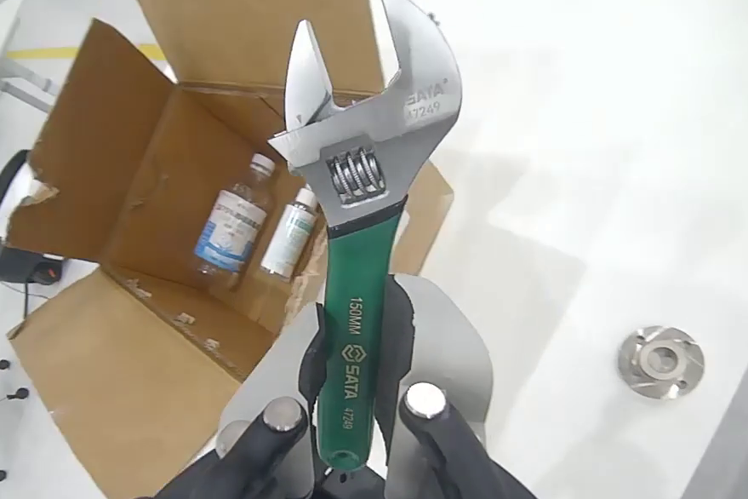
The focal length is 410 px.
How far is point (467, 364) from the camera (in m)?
0.094
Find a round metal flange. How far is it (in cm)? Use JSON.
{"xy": [659, 359], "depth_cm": 29.6}
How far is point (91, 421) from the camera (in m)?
0.315
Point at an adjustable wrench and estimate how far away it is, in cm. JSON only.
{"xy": [357, 218], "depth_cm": 10.5}
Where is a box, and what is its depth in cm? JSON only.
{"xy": [111, 352], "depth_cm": 36.2}
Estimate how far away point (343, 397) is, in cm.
12.9
